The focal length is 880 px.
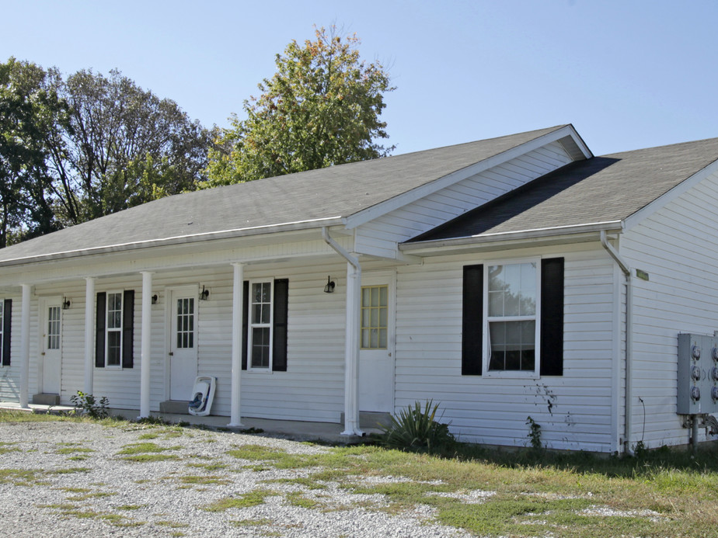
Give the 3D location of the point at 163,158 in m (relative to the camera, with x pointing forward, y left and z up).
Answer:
(44.08, 9.59, 5.43)

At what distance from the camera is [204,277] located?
1602cm

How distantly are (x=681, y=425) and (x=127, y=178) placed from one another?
35049mm

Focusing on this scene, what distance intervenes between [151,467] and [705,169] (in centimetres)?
852

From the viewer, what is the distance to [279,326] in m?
14.6

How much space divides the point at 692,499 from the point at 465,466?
103 inches

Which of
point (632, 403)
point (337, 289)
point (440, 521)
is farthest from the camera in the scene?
point (337, 289)

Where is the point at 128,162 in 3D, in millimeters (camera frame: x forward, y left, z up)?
(45155, 11554, 5351)

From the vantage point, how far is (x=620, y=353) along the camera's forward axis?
34.5 feet

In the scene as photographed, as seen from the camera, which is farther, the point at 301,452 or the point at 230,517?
the point at 301,452

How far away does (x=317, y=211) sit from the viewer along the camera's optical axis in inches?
479

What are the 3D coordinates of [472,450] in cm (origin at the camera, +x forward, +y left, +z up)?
(1082, -139, -224)

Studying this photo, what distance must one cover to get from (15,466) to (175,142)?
3966 centimetres

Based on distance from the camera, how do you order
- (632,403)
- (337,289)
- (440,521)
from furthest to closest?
(337,289)
(632,403)
(440,521)

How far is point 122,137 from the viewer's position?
4679 cm

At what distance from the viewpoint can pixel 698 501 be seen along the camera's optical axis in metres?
7.35

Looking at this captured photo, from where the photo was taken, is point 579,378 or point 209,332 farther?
point 209,332

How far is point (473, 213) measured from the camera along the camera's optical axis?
514 inches

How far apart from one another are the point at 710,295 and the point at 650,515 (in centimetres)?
693

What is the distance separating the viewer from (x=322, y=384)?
14.0m

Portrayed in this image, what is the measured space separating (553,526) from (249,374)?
9.22m

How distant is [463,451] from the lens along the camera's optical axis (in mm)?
10736

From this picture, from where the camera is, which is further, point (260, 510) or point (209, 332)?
point (209, 332)
